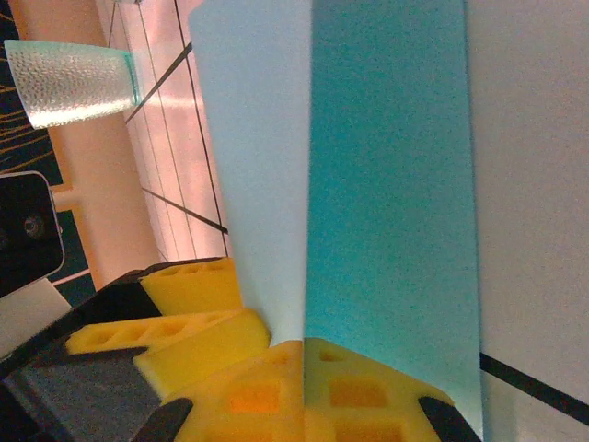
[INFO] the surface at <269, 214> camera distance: 10.6 centimetres.
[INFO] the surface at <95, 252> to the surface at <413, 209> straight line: 63.6 centimetres.
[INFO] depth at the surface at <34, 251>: 14.5 centimetres.
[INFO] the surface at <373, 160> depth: 8.3 centimetres.
